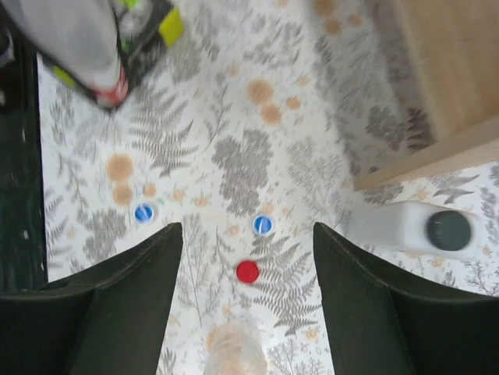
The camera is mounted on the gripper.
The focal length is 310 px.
Which sideways direction is away from the blue-white cap at column 263, row 222 for the gripper, left or right?
Answer:
left
Toward the blue cap at column 144, row 212, does the red cap at column 246, row 271 need to move up or down in the image?
Answer:
up
Moving the bottle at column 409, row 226 horizontally to reach the red cap at column 246, row 271: right or left?
Answer:
left
For the bottle, the stationary target, which direction must the blue cap at column 144, row 212 be moved horizontally in the image?
Answer:
right
